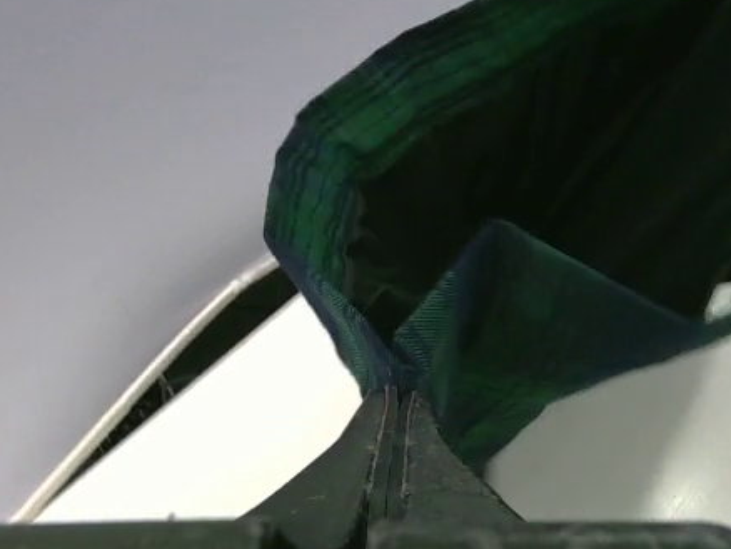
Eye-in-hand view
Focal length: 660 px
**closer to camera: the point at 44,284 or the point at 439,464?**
point at 439,464

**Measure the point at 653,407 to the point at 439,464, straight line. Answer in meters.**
0.51

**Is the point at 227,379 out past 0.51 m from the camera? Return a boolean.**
true

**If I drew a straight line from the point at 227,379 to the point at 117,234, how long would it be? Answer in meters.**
0.17

